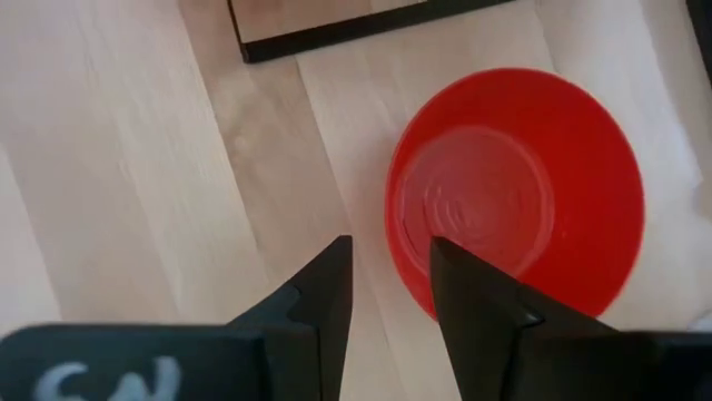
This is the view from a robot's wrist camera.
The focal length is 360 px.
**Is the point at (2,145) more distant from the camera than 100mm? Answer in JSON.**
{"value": true}

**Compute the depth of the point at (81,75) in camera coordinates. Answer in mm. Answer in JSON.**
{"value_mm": 180}

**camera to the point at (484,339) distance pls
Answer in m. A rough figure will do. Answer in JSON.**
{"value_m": 0.07}

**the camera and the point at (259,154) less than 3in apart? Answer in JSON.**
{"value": false}

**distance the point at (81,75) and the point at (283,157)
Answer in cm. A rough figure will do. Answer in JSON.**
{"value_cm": 11}

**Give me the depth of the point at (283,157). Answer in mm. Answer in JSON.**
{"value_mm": 192}

